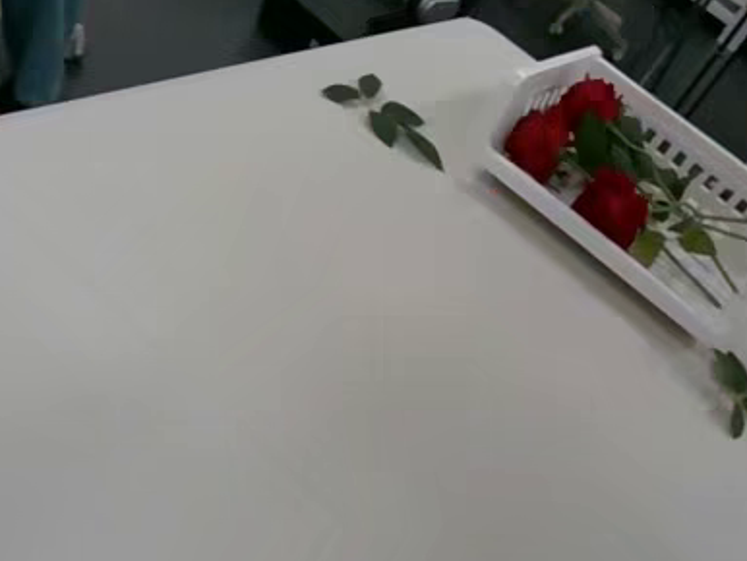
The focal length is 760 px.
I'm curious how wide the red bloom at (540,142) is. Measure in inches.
2.4
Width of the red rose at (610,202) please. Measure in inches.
2.9
